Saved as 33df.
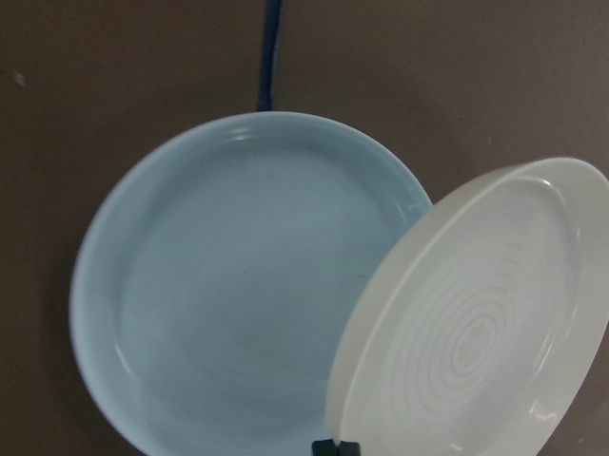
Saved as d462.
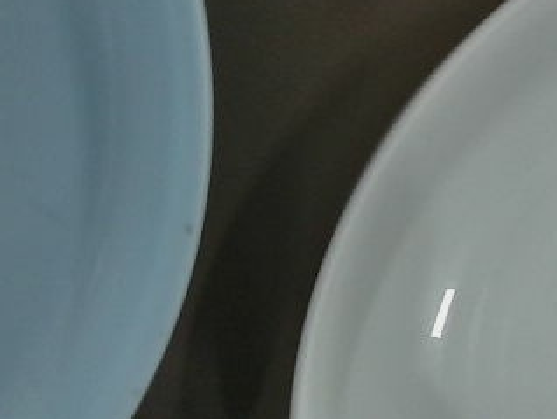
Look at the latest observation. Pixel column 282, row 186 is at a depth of 15 cm.
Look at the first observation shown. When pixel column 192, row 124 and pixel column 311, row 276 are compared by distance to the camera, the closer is pixel column 192, row 124.
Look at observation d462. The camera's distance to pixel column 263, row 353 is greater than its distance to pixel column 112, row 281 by 3 cm.
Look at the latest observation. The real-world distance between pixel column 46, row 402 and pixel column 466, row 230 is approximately 8 cm.
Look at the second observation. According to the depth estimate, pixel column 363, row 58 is 15 cm from the camera.
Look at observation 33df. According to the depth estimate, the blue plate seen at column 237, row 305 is 22 cm from the camera.
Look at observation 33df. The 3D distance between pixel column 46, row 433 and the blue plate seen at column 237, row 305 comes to 10 cm.
